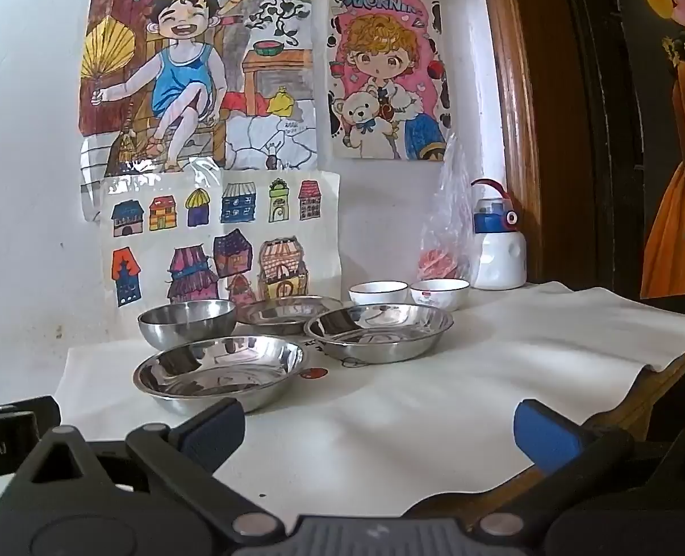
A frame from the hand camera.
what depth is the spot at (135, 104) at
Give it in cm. roughly 52.3 centimetres
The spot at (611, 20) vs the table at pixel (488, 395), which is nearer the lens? the table at pixel (488, 395)
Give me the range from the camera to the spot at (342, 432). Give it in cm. roughly 28.8 centimetres
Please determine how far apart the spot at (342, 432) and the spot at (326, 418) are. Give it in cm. roughly 2.6 centimetres
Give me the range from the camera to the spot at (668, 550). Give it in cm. roughly 3.6 centimetres
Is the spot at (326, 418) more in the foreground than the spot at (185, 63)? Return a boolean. true
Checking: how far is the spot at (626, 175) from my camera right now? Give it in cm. roughly 77.7 centimetres
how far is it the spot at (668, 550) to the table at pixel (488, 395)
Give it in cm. roughly 29.6 centimetres
